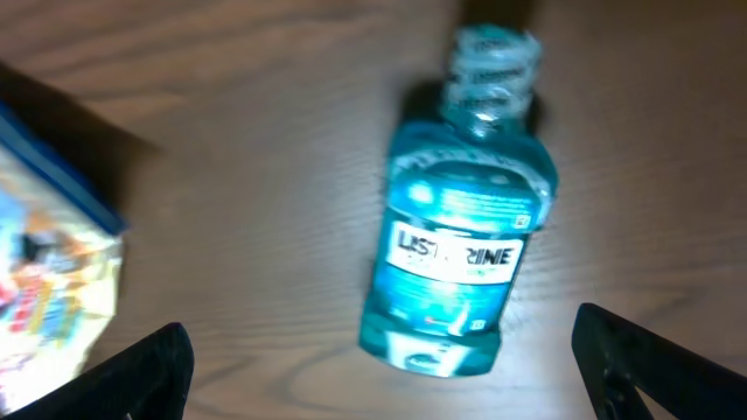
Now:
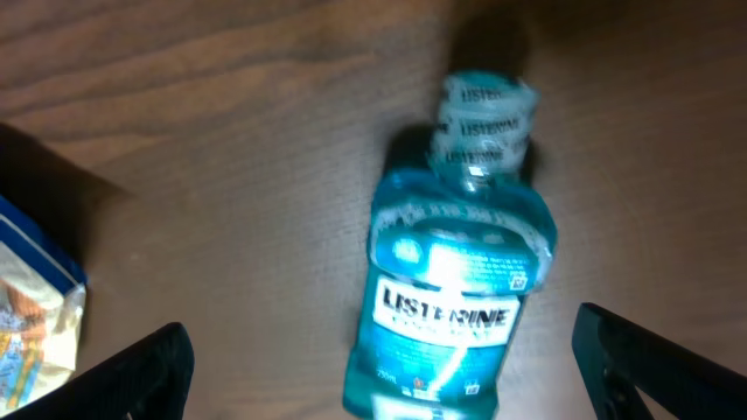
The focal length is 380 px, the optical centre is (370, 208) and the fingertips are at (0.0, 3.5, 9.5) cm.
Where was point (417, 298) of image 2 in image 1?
[428, 237]
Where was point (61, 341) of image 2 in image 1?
[100, 289]
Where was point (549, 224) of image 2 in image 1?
[550, 168]
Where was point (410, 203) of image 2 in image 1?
[424, 149]
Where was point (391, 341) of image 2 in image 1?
[404, 279]
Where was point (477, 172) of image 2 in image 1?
[487, 117]
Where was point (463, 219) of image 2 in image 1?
[472, 162]
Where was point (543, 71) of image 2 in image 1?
[549, 24]
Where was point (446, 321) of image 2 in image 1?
[455, 259]
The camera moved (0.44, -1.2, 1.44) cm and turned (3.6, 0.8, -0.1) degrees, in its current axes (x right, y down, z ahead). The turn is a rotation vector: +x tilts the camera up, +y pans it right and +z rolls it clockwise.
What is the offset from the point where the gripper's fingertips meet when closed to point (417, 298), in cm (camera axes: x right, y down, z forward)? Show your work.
Same point in image 1: (428, 237)
Lens distortion: small
With the camera's turn undone = (428, 237) rotated by (-3.6, -0.8, 0.1) degrees = (423, 261)
Disparity in y = 261 − 298 = -37 px
Pixels from centre = 261 − 208 = 53 px
Depth = (focal length × move down − pixels from centre × move ahead) / disparity = (380 × (-1.2) − 53 × 1.44) / (-37) = (-456 − 76.32) / (-37) = -532.32 / (-37) = 14.4 cm
Right of the camera = (x − centre x) × depth / focal length = (417 − 370) × 14.4 / 380 = 1.8 cm
Down from the camera = (y − centre y) × depth / focal length = (298 − 208) × 14.4 / 380 = 3.4 cm
From the fingertips = (right, down, depth) − fingertips = (1.8, 3.4, 14.4) − (0.0, 3.5, 9.5) = (1.8, -0.1, 4.9) cm
Would the fingertips close on that exact spot? no
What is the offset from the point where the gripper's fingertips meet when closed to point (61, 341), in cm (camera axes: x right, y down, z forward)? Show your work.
Same point in image 1: (100, 289)
Lens distortion: small
With the camera's turn undone = (100, 289) rotated by (-3.6, -0.8, 0.1) degrees = (87, 315)
Disparity in x = 87 − 61 = 26 px
Pixels from centre = 87 − 370 = -283 px
Depth = (focal length × move right − pixels from centre × move ahead) / disparity = (380 × 0.44 − (-283) × 1.44) / 26 = (167.2 − (-407.52)) / 26 = 574.72 / 26 = 22.1 cm
Right of the camera ≈ -18.2 cm
Down from the camera ≈ 7.8 cm
From the fingertips = (right, down, depth) − fingertips = (-18.2, 7.8, 22.1) − (0.0, 3.5, 9.5) = (-18.2, 4.3, 12.6) cm
Would the fingertips close on that exact spot? no
